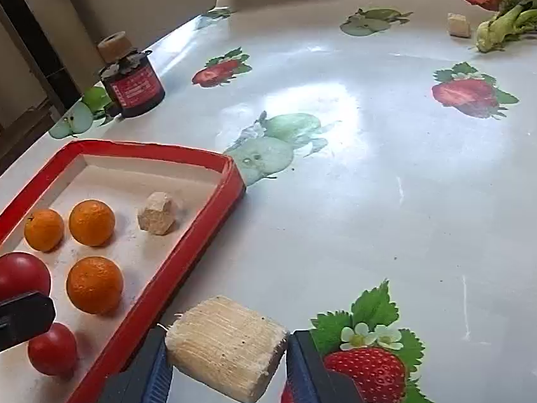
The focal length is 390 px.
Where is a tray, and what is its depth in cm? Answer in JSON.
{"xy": [119, 173], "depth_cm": 34.1}
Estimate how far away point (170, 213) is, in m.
0.259
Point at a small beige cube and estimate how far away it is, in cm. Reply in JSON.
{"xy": [222, 342], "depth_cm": 11.1}
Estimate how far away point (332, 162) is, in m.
0.261
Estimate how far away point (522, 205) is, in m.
0.185
